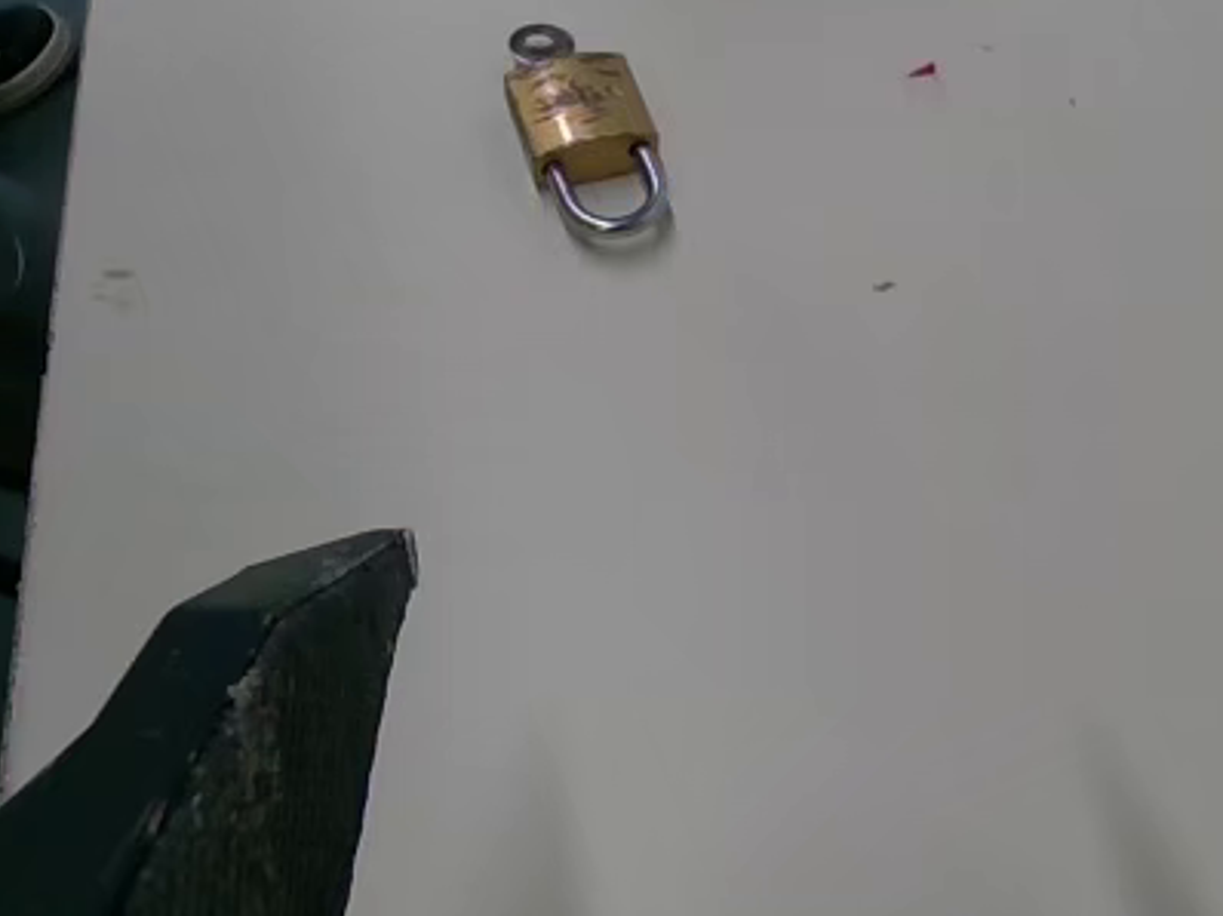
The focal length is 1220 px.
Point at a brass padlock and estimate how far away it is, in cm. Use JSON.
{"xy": [585, 127], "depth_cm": 21.7}
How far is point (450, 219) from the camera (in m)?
0.219
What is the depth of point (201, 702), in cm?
6.8
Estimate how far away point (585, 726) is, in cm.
17.2
